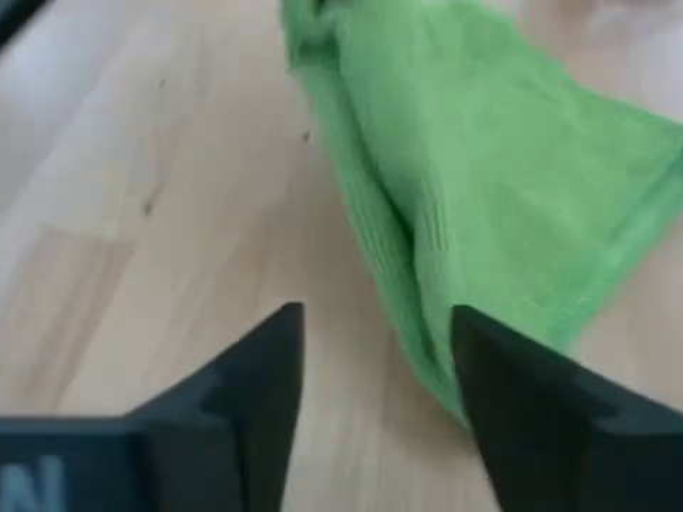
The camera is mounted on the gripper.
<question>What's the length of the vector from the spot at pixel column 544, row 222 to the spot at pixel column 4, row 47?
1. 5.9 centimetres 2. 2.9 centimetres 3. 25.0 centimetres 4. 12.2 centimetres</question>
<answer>3. 25.0 centimetres</answer>
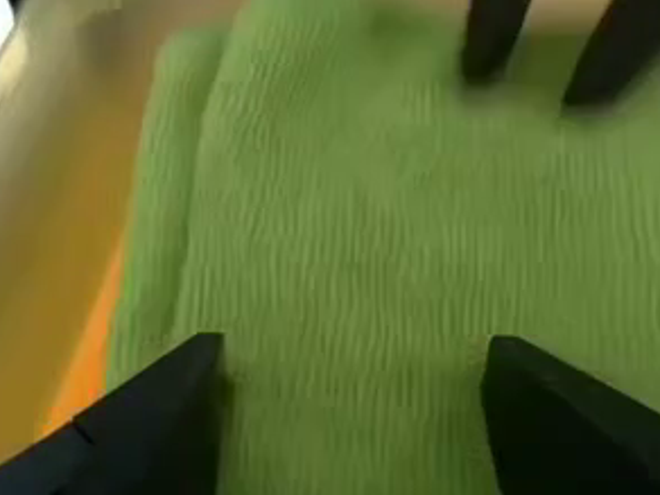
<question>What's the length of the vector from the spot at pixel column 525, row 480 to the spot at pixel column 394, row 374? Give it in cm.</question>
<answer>2.7 centimetres</answer>
